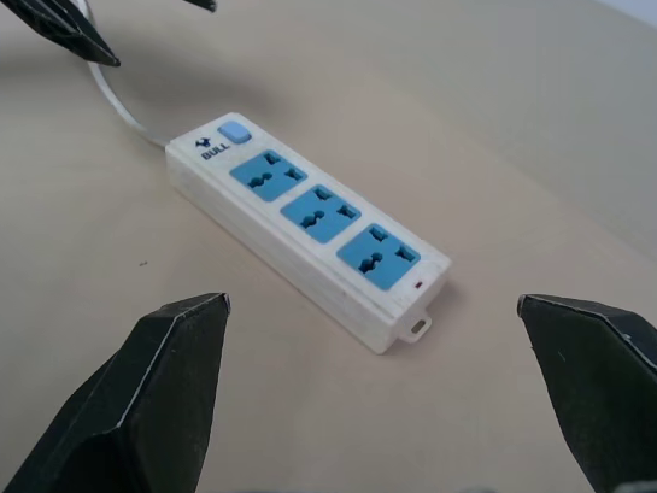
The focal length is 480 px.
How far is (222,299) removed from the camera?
0.10m

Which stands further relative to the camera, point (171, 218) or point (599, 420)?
point (171, 218)

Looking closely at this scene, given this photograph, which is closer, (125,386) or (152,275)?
(125,386)

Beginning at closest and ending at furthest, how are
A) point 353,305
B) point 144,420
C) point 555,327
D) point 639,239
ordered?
point 144,420
point 555,327
point 353,305
point 639,239

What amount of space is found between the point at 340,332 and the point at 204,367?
0.18 meters

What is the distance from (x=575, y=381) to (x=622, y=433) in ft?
0.04

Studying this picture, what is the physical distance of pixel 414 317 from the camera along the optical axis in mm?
252

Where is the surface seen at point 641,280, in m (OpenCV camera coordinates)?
(0.210, 0.023, 0.313)

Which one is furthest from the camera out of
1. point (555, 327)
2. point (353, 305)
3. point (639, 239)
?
point (639, 239)

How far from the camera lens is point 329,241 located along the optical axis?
256 mm

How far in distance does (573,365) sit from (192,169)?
249mm

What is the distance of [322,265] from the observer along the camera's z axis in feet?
0.81

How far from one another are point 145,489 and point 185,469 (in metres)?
0.01

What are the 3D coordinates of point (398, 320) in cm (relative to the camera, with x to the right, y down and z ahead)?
(3.4, 3.6, 23.3)

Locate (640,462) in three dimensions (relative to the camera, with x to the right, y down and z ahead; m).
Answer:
(0.044, 0.030, 0.065)

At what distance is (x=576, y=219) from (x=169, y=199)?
0.946 feet

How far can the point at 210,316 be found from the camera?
0.306 feet

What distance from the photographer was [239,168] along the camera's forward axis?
0.938ft

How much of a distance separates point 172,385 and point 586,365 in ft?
0.22

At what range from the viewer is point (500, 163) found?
380mm

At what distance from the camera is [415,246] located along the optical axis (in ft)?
0.86

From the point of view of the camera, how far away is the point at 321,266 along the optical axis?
0.25 meters

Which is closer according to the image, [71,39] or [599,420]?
[599,420]
